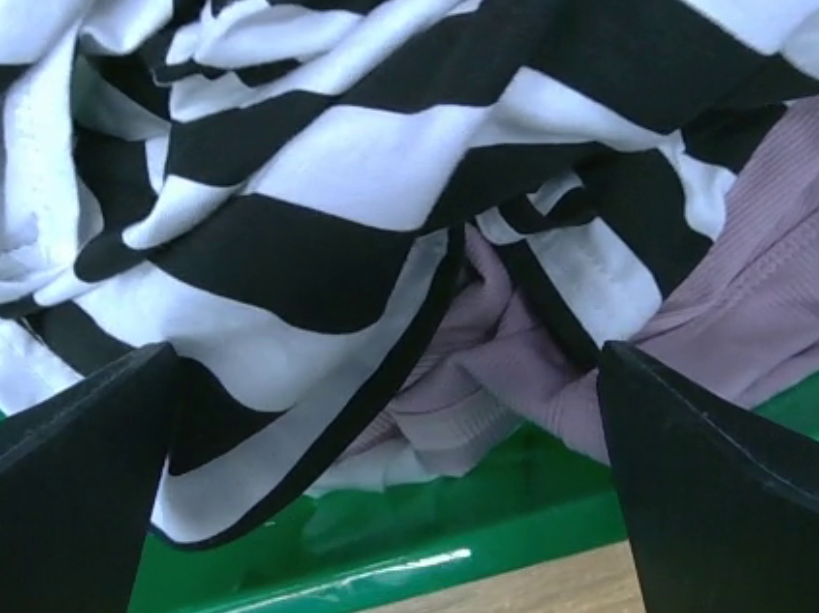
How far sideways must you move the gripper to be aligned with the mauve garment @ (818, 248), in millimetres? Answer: Right: 99 millimetres
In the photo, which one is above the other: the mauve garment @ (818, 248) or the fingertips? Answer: The mauve garment @ (818, 248)
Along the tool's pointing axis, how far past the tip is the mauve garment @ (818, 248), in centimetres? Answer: ~3.2 centimetres
